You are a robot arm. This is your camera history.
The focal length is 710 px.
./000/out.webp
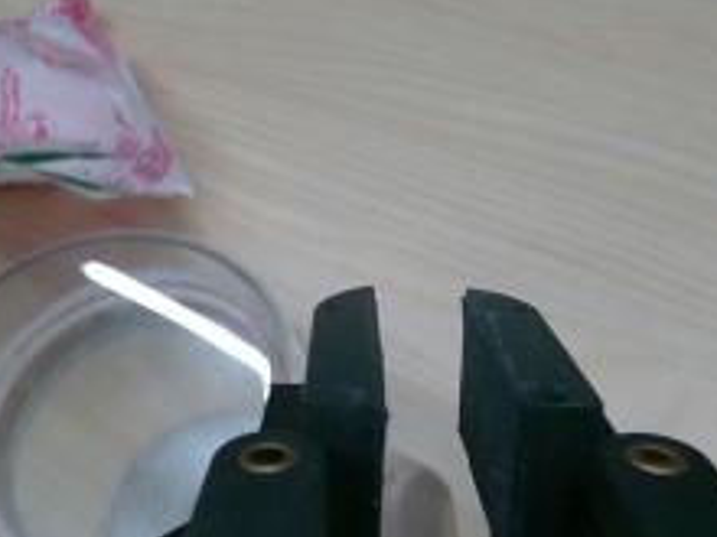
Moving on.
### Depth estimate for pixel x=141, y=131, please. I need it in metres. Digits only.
0.287

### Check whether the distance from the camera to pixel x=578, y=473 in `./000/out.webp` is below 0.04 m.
No

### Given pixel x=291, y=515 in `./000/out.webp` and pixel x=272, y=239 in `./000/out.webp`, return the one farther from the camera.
pixel x=272, y=239 in `./000/out.webp`

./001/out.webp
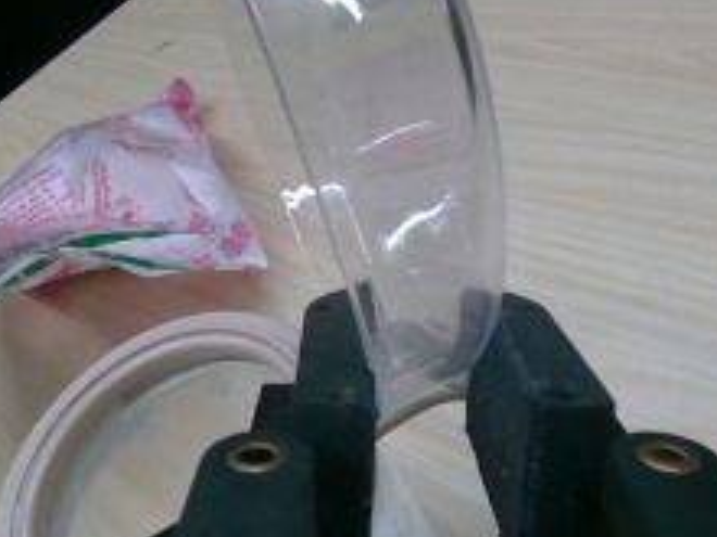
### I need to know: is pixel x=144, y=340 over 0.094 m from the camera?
Yes

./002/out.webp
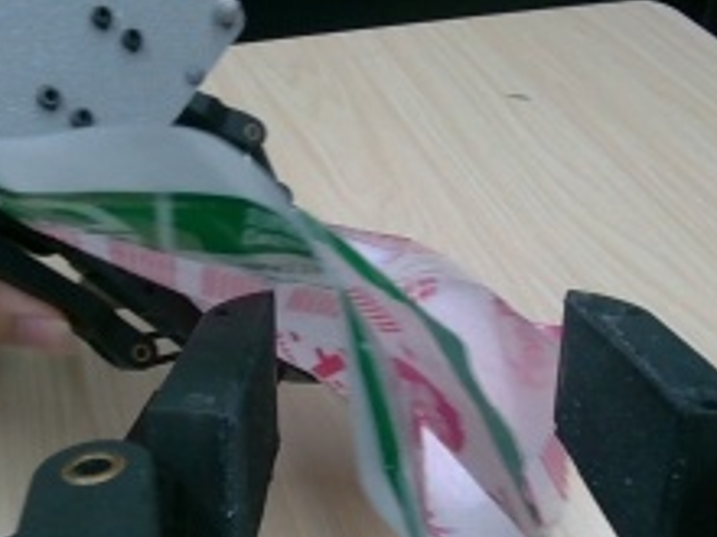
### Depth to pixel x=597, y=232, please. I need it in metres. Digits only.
0.396

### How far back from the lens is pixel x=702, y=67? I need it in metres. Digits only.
0.549

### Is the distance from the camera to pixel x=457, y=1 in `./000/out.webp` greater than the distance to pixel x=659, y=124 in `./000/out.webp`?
Yes

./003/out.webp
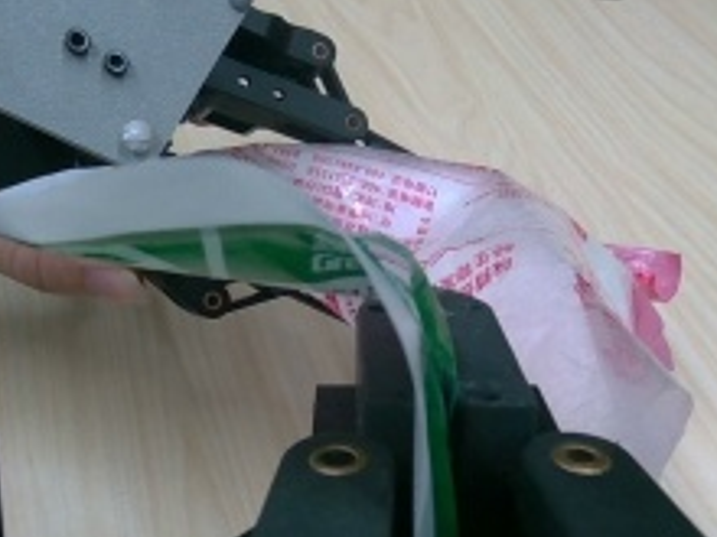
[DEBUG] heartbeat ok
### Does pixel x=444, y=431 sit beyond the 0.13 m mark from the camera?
No

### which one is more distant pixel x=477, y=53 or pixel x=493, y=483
pixel x=477, y=53

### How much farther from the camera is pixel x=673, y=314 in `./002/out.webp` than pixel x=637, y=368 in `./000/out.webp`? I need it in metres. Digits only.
0.115

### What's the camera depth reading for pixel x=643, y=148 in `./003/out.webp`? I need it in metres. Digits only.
0.358

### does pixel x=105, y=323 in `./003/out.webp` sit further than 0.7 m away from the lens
No

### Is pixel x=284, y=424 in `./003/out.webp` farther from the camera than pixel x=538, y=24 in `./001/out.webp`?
No

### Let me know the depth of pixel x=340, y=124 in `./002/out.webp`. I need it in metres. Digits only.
0.444

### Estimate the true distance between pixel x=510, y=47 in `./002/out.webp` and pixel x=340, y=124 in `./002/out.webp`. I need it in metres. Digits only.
0.175

